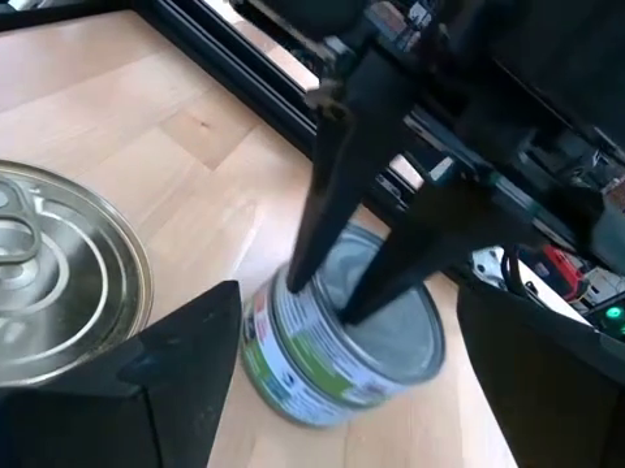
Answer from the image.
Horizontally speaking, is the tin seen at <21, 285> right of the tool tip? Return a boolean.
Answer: false
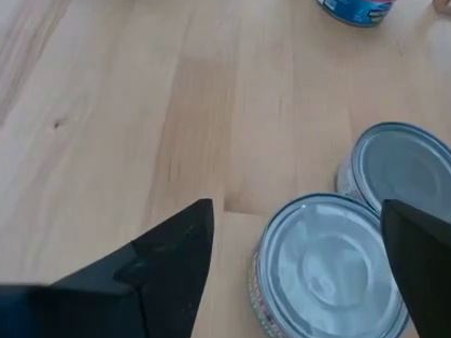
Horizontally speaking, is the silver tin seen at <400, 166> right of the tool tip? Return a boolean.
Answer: true
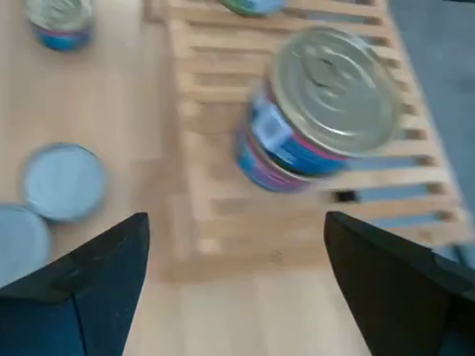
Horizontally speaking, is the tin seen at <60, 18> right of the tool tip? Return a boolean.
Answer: false
